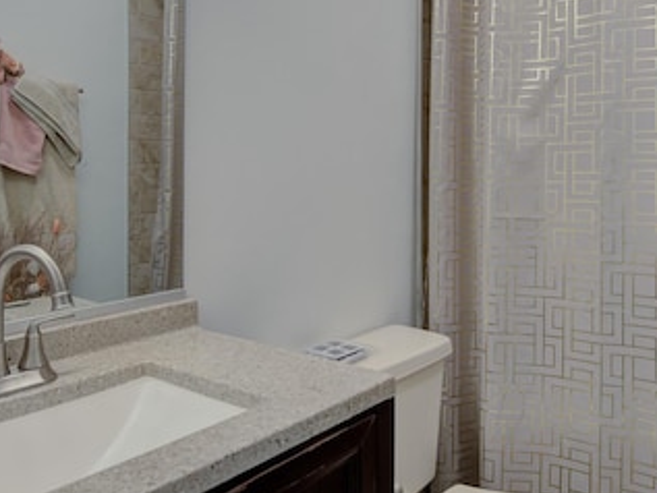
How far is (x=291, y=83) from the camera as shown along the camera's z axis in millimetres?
1530

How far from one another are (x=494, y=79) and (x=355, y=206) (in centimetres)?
54

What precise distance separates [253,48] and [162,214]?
0.42 metres

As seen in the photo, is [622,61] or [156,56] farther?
[622,61]

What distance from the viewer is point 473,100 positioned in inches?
73.7

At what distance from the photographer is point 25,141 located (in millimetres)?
1147

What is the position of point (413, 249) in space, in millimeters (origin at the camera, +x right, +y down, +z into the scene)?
(270, 4, 2016)

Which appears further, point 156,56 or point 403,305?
point 403,305

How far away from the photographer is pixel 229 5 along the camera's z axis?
1.36m

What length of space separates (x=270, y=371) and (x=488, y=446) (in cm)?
102

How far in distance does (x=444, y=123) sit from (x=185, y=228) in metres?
0.87

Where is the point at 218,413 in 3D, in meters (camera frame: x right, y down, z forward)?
(-0.16, 0.25, 1.05)

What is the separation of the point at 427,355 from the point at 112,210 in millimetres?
819

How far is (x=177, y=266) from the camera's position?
53.5 inches

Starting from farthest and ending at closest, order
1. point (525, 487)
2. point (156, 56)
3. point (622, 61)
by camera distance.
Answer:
point (525, 487) → point (622, 61) → point (156, 56)

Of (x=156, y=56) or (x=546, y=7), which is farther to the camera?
(x=546, y=7)

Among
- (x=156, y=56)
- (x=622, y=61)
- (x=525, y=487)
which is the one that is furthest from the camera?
(x=525, y=487)

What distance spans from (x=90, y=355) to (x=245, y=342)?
10.6 inches

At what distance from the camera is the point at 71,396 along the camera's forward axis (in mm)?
1087

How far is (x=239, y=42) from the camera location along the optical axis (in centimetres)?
140

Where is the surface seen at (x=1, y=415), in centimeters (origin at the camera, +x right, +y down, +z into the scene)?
(-46, 23, 101)

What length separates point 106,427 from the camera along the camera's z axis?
108 centimetres

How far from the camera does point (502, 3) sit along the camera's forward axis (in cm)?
173
